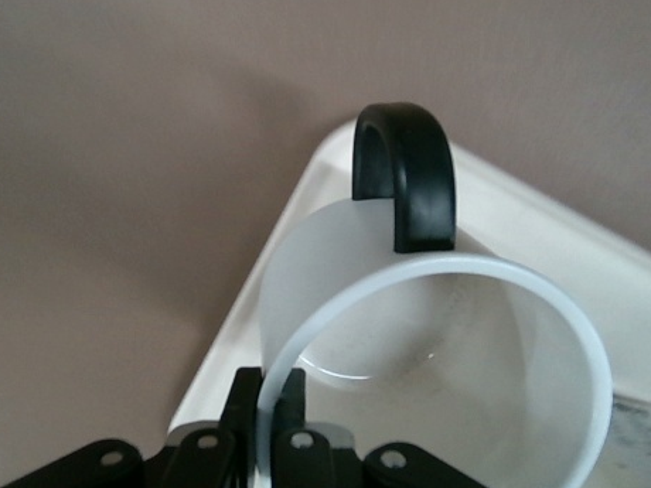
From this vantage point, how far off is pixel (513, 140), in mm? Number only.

258

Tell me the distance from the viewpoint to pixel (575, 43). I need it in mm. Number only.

245

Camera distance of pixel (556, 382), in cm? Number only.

16.4

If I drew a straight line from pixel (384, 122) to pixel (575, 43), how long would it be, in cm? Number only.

15.0

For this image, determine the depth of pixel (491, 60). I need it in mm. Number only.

247

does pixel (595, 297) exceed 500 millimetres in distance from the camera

No.

